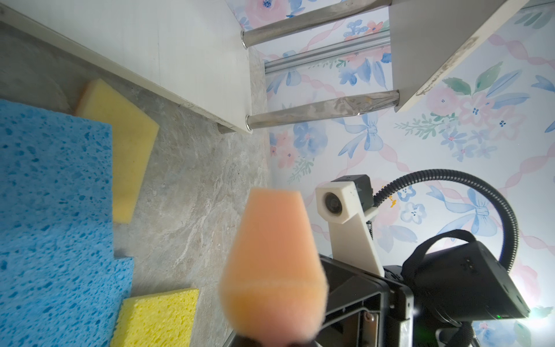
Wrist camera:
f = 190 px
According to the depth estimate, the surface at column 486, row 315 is 15.2 cm from the camera.
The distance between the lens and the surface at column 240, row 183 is 48.8 cm.
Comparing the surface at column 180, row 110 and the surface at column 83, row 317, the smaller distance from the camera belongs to the surface at column 83, row 317.
